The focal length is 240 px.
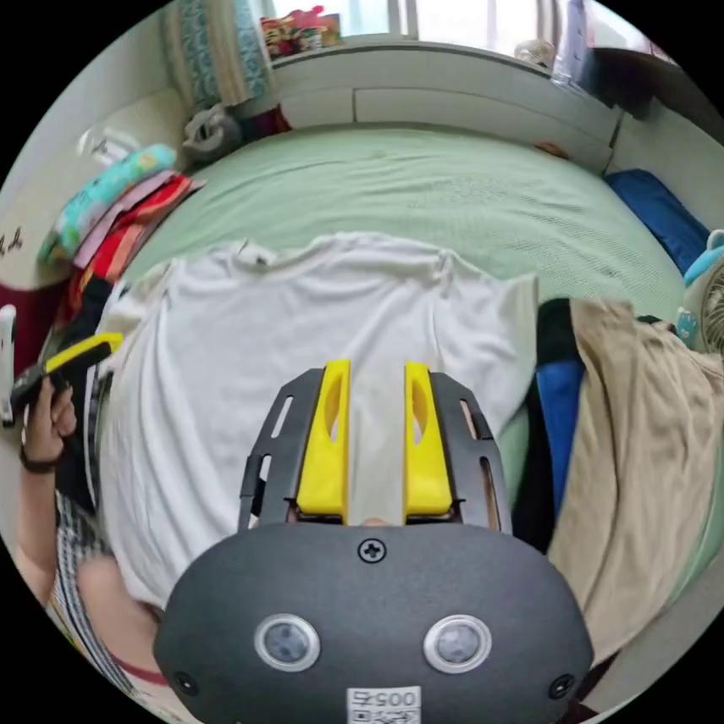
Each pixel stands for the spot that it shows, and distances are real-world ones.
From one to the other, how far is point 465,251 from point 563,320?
178 mm

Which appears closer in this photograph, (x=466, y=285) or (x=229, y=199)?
(x=466, y=285)

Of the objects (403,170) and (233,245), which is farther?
(403,170)

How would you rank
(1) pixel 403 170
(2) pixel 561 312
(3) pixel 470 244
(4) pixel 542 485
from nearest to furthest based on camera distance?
(4) pixel 542 485, (2) pixel 561 312, (3) pixel 470 244, (1) pixel 403 170

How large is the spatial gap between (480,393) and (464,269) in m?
0.162

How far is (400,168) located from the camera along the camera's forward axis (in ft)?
1.536

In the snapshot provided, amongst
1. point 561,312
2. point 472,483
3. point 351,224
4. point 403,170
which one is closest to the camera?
point 472,483

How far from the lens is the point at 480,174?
17.18 inches

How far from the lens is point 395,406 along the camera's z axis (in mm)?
209

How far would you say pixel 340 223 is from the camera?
1.122 ft

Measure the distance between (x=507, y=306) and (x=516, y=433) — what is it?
0.480 feet

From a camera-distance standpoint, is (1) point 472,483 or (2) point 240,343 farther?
(2) point 240,343

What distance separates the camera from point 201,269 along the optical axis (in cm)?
33.7

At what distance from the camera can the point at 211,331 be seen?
0.895ft

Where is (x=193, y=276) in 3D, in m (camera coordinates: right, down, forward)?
(-0.287, -0.145, 0.333)

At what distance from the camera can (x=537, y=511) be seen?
0.404 feet

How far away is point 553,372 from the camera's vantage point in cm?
13.9

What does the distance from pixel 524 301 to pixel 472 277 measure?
88 mm

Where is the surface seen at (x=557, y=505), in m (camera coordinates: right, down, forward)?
(0.129, 0.095, 0.105)

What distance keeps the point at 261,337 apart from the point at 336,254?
148 millimetres

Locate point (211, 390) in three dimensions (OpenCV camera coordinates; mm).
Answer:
(-172, 31, 239)

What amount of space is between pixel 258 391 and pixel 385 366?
0.132 meters

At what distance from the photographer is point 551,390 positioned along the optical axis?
136 millimetres
